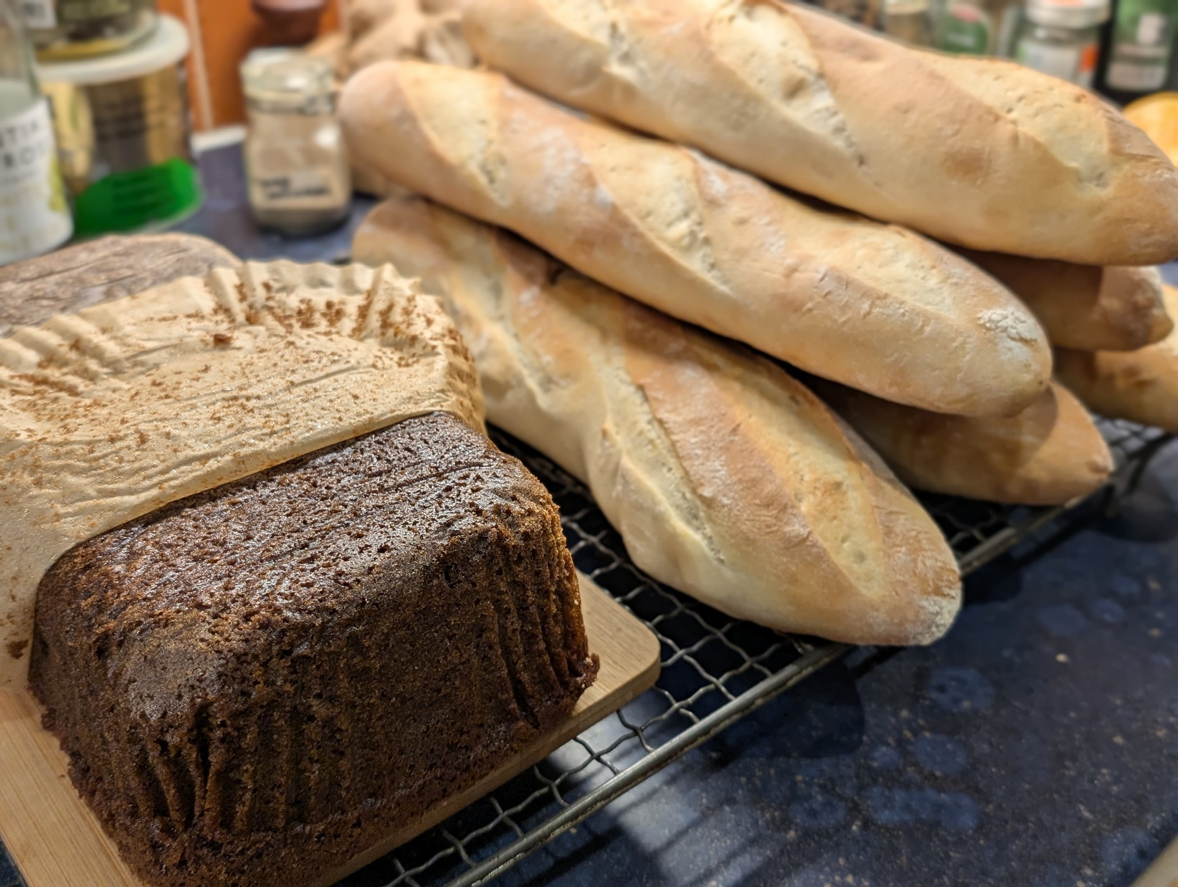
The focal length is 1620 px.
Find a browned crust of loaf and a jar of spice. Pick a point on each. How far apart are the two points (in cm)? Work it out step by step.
Browned crust of loaf: at (697, 433), depth ~ 66.9 cm
Jar of spice: at (293, 142), depth ~ 88.7 cm
Difference across the image ~ 26.1 cm
Depth difference = 88.7 - 66.9 = 21.8 cm
Distance = sqrt(difference across the image**2 + depth difference**2) = sqrt(26.1**2 + 21.8**2) = 34.0 cm
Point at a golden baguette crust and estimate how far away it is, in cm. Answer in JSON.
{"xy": [705, 238], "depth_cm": 69.2}
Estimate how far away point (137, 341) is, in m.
0.617
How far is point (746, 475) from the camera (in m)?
0.655
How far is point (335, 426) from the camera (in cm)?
59.8
